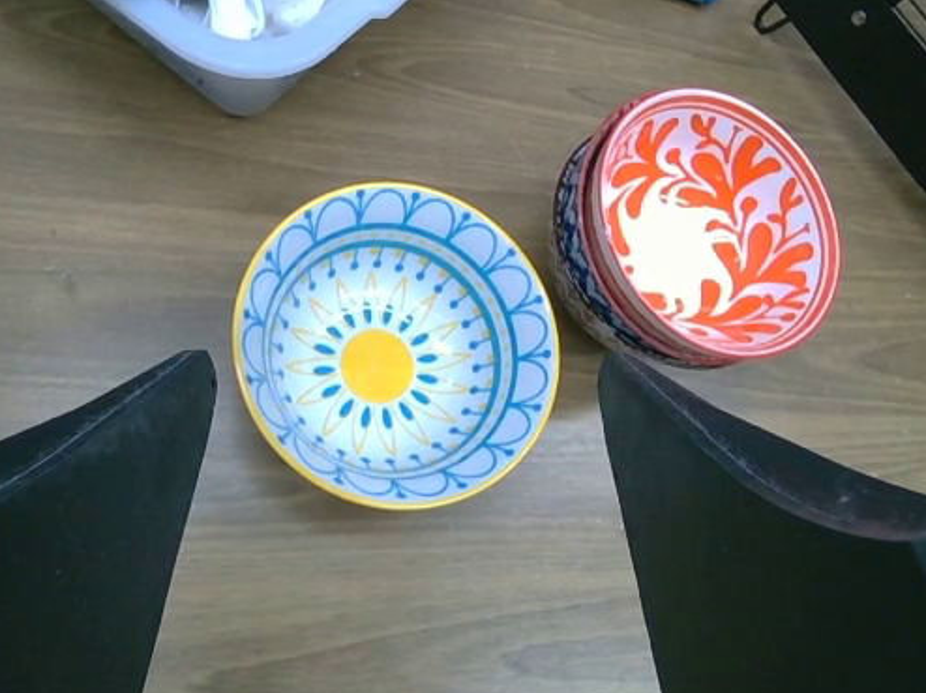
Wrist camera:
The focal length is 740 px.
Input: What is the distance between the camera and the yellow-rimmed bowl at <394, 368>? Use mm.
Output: 306 millimetres
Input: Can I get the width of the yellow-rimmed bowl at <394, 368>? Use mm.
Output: 122 millimetres
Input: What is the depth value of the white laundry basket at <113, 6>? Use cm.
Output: 24 centimetres
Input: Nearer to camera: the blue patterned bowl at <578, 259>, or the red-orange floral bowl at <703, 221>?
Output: the blue patterned bowl
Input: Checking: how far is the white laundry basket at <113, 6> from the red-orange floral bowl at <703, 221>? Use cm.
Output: 26 centimetres
